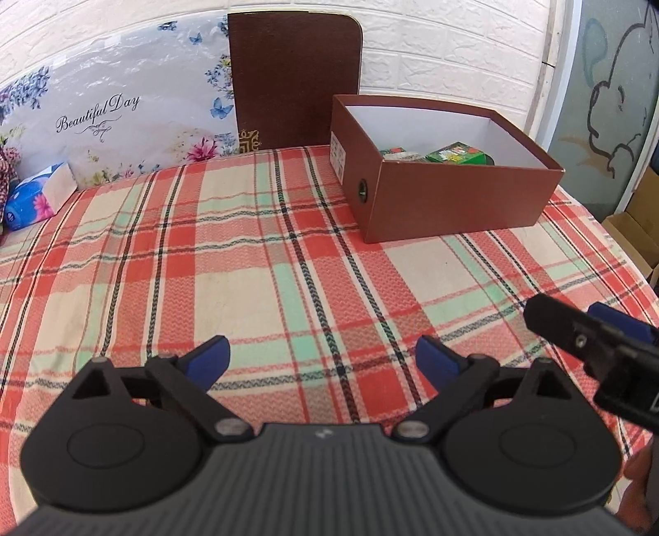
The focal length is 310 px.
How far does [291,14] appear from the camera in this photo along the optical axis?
34.5cm

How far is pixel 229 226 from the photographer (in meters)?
0.34

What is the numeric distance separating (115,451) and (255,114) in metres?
0.49

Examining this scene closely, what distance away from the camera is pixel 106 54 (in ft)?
0.97

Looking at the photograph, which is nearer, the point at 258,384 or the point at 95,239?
the point at 258,384

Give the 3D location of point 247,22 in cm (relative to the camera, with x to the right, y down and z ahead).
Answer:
(-10.8, -35.7, 33.9)

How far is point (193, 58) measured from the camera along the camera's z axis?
35.3cm

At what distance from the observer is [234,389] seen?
20.9 cm

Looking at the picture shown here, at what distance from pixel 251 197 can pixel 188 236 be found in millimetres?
97

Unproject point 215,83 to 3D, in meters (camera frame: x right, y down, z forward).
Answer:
(-0.161, -0.278, 0.392)

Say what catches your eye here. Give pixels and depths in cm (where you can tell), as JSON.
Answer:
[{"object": "brown board", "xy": [294, 78], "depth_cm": 41.8}, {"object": "blue tissue pack", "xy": [35, 199]}, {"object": "cardboard carton", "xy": [636, 231]}, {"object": "brown open box", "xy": [448, 206], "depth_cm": 30.8}, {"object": "green packet", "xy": [457, 153], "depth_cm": 35.6}, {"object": "flowered panel", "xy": [115, 119], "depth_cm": 37.2}]

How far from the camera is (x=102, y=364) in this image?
0.08m

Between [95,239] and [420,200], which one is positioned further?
[95,239]

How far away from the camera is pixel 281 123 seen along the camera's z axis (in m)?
0.47

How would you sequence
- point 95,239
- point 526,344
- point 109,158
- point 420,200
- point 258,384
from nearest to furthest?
point 258,384, point 526,344, point 420,200, point 95,239, point 109,158

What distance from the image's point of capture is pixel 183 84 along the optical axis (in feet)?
1.23

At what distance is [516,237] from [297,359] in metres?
0.33

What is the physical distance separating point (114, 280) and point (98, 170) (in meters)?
0.29
